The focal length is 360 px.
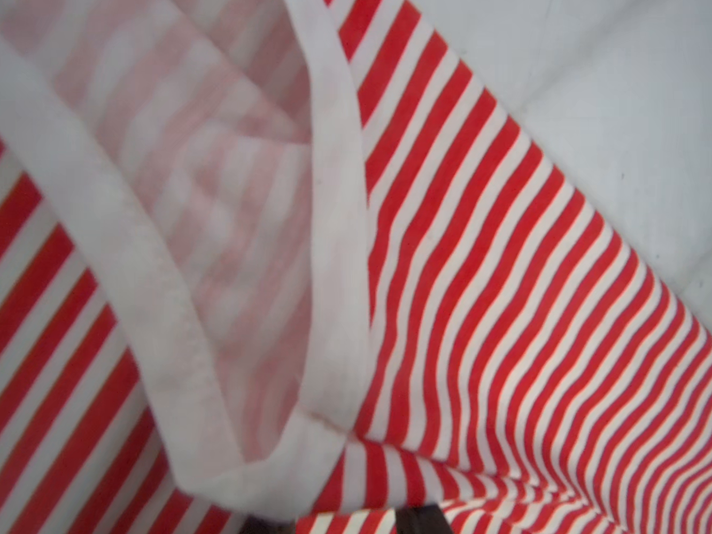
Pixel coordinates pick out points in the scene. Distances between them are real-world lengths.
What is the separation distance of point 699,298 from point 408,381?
0.399ft

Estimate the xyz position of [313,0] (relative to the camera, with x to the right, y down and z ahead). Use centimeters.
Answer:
(-0.9, -5.4, 8.0)

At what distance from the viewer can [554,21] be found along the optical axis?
0.102 m

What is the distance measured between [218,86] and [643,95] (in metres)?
0.126

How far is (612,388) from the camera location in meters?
0.125

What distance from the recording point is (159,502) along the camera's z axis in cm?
8.2

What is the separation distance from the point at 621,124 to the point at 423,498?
4.62 inches

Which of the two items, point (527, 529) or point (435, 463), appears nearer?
point (435, 463)

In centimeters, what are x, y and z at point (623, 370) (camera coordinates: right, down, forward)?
(9.3, 3.4, 12.5)

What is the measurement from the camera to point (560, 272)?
0.111m

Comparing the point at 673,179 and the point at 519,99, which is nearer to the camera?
the point at 519,99

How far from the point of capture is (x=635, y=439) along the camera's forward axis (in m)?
0.134

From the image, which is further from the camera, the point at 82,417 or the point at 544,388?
the point at 544,388

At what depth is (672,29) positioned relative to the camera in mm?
115

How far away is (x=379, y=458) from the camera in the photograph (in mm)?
80

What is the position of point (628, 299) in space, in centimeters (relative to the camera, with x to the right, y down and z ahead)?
(9.1, 1.0, 12.0)

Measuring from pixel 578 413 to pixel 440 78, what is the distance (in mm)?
111

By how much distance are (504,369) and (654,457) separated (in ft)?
0.286

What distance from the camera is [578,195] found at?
0.110 meters

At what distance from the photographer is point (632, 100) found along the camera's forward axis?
0.373ft

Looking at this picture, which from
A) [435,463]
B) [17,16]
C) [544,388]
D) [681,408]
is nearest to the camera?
[17,16]

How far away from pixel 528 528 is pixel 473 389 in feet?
0.180

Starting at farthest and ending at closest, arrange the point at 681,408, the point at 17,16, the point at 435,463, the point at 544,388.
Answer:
1. the point at 681,408
2. the point at 544,388
3. the point at 435,463
4. the point at 17,16
